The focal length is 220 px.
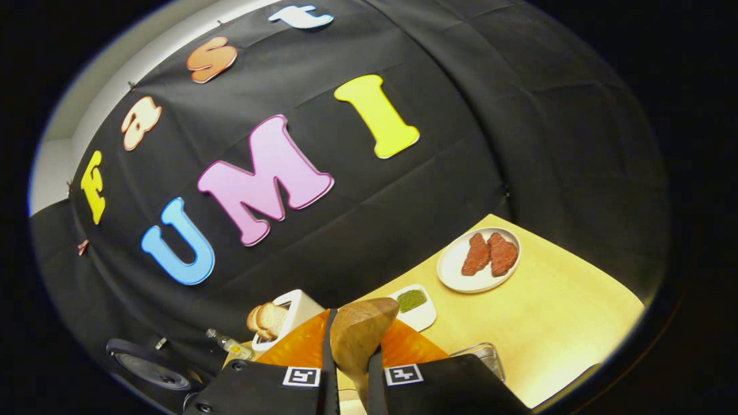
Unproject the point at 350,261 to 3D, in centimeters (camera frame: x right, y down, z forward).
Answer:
(-5.6, 19.4, 66.7)

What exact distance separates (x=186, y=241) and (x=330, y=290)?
54.2 centimetres

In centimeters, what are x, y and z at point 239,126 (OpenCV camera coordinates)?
(-38.7, -28.9, 53.3)

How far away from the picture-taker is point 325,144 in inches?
23.91

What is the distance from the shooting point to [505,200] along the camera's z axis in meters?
0.791

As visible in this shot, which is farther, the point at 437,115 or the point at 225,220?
the point at 437,115

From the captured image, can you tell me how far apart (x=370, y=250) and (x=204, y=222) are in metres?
0.551

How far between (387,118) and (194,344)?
52.86 inches

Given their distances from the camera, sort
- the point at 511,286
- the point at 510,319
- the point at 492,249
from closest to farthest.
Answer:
the point at 510,319
the point at 511,286
the point at 492,249

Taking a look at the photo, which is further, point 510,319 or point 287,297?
point 287,297

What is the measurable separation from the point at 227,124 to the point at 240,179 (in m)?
0.214

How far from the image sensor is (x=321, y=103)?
23.24 inches

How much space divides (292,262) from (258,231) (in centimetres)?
15.2

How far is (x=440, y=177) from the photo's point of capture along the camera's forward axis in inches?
27.78

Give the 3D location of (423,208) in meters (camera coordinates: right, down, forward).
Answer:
(0.181, 0.004, 0.703)

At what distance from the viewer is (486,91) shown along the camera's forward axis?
59.8 centimetres

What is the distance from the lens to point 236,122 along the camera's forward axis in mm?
528

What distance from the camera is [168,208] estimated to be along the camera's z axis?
1.633ft

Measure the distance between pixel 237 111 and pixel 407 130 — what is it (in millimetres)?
552

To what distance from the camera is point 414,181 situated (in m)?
0.685

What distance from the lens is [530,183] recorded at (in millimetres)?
669

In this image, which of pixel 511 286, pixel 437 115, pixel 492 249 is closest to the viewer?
pixel 511 286

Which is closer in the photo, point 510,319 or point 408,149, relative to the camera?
point 510,319
